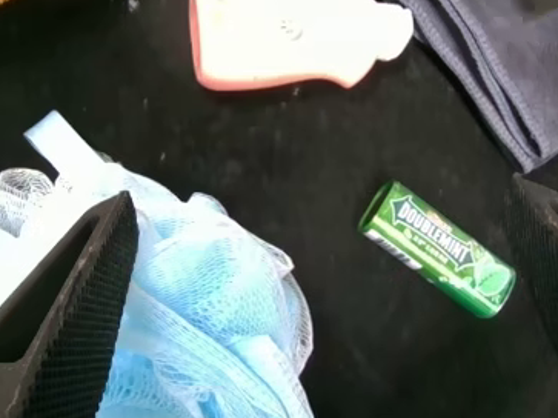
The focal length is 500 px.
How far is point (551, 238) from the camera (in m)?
0.099
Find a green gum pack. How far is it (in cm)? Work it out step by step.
Pixel: (403, 225)
Edges: (372, 202), (506, 300)
Span in pixels = √((506 - 372)² + (300 - 202)²) = 166 px
Real span ≈ 8.4 cm
Distance from the camera = focal length · real span / span in pixels = 500 · 8.4 / 166 = 25.3 cm
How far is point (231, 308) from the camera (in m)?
0.136
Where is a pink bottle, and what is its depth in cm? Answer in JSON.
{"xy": [283, 33], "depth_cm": 23.1}
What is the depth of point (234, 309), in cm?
13.7
